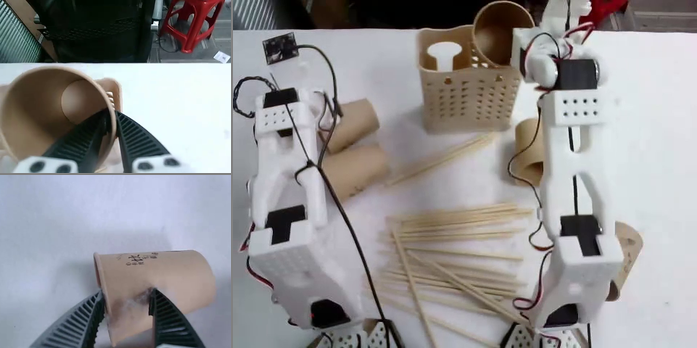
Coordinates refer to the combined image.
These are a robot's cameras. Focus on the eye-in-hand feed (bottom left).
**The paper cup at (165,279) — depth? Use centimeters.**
13.5 centimeters

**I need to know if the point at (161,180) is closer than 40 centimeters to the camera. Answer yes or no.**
Yes

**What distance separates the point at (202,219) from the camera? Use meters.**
0.178 meters

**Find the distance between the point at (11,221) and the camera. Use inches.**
6.7 inches

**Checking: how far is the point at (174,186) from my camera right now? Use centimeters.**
17.7 centimeters

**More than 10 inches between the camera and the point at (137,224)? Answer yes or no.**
No

